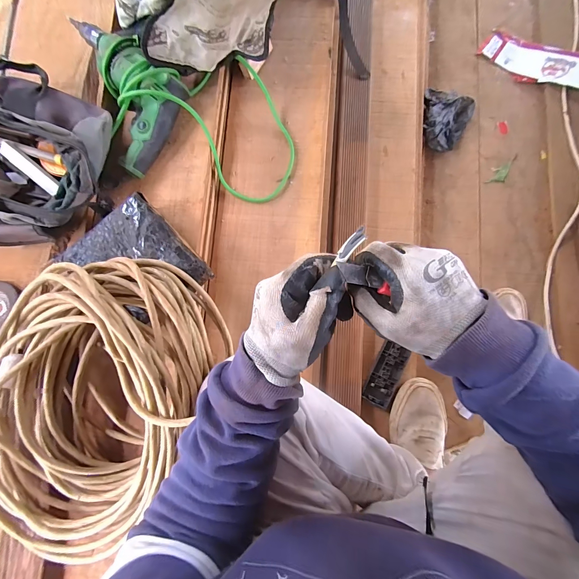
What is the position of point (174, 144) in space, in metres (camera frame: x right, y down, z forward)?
(-0.210, -0.265, 0.545)

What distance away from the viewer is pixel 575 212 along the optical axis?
2.413ft

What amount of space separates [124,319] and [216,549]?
0.26 meters

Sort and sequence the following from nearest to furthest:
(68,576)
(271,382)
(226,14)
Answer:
(271,382) → (226,14) → (68,576)

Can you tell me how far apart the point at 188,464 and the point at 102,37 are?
681 millimetres

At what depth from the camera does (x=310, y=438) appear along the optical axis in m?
0.38

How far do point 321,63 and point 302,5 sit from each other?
0.481 feet

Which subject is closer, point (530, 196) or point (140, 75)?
point (140, 75)

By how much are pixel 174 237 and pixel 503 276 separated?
0.78 m

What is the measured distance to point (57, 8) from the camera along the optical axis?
1.841 feet

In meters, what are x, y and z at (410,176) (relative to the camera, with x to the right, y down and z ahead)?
(0.290, -0.271, 0.716)

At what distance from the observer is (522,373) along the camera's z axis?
8.88 inches

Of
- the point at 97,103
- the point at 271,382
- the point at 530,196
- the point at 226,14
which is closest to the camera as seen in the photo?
the point at 271,382

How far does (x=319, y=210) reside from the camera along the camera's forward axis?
55.8cm

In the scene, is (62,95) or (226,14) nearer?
(226,14)

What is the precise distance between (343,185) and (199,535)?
0.64 meters

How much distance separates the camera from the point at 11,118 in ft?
1.43

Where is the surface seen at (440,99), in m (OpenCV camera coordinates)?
(0.404, -0.509, 0.801)

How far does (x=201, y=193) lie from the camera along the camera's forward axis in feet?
1.73

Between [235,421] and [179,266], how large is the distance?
257mm

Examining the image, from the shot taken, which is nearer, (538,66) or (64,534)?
(64,534)

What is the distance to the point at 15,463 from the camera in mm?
430

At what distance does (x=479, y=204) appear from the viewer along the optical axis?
795mm
